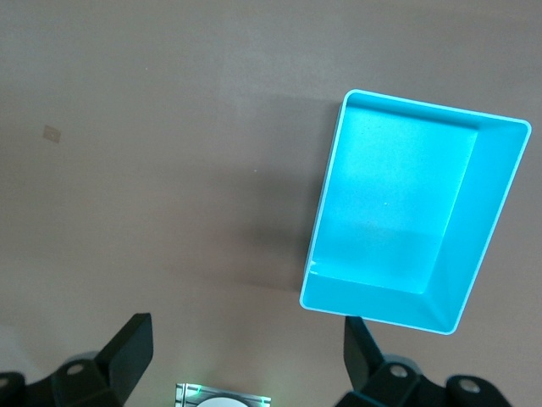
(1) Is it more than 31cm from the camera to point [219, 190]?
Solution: Yes.
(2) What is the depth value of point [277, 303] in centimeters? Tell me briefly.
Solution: About 60.6cm from the camera.
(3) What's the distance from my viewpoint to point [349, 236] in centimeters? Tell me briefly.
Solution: It's about 56.6cm away.
